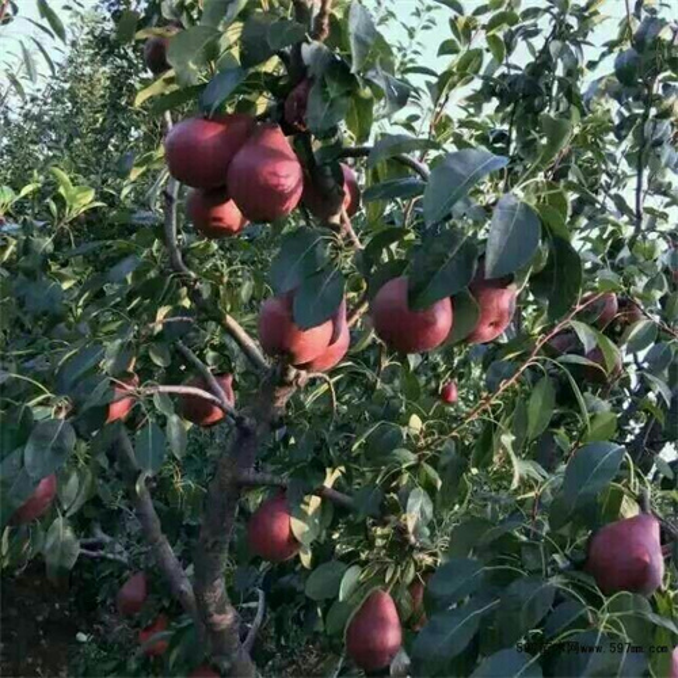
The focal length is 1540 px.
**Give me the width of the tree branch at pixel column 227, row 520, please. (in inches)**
Approx. 1.4 inches

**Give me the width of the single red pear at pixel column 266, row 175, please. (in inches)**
Approx. 2.8 inches

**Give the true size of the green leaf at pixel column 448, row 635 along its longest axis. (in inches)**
Approx. 3.5 inches

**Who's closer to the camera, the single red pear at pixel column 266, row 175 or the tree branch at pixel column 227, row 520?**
The single red pear

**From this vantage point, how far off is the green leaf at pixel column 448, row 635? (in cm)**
Approx. 134.0 centimetres

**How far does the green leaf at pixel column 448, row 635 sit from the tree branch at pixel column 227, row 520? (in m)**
Approx. 0.547 metres

